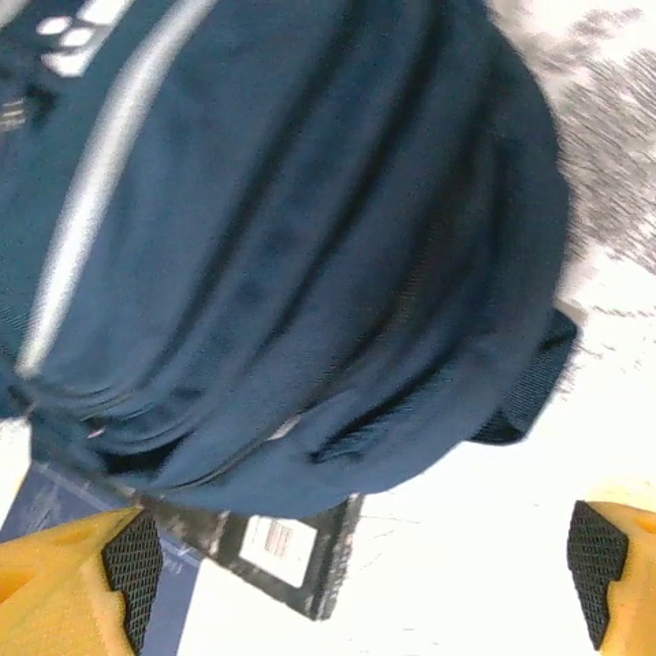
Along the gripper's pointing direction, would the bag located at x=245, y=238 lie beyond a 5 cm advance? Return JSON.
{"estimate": true}
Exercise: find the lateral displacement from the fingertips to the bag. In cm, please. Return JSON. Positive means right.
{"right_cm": -3}
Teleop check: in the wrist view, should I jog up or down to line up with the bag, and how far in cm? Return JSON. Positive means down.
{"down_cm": -3}
